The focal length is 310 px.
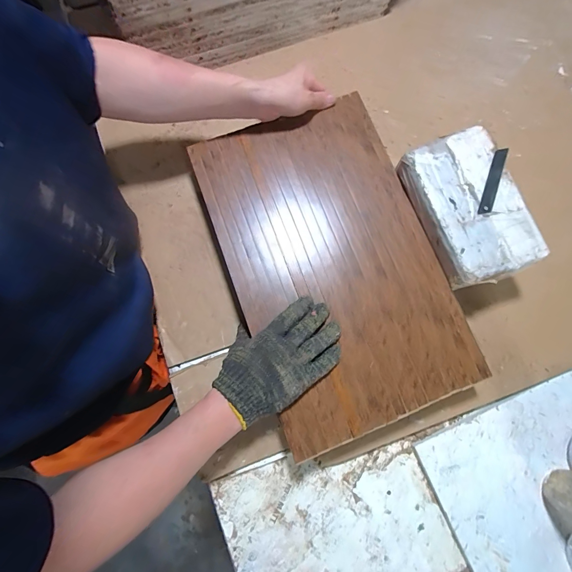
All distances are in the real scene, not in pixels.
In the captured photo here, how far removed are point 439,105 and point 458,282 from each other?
343mm

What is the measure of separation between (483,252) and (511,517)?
371 mm

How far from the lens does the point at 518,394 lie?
46.5 cm

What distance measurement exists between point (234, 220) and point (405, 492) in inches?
18.20

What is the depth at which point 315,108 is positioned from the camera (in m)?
0.474

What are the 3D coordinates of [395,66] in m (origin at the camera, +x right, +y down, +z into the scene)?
(0.203, -0.406, 0.582)

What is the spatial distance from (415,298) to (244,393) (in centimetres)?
25.9

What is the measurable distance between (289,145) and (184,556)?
150.7cm

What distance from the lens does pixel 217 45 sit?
522 millimetres

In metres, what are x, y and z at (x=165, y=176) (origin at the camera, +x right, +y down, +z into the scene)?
(-0.200, -0.182, 0.520)

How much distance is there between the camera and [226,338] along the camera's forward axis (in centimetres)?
47.6

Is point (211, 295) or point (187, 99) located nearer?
point (187, 99)

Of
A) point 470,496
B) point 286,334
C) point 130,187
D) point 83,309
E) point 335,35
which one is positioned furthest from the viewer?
point 335,35

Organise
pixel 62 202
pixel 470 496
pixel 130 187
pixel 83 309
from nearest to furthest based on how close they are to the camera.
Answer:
1. pixel 62 202
2. pixel 83 309
3. pixel 470 496
4. pixel 130 187

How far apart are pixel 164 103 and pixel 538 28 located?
0.686 m

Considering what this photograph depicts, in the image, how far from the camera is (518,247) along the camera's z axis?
1.327ft

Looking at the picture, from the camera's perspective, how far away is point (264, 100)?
0.421 meters

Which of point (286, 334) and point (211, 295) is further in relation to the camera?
point (211, 295)

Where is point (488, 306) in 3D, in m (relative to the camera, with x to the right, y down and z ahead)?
(0.315, 0.032, 0.489)

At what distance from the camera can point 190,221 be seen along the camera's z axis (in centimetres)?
50.8

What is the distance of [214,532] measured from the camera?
3.927 ft

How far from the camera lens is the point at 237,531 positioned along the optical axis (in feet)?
1.435

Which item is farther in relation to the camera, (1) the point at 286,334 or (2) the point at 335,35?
(2) the point at 335,35
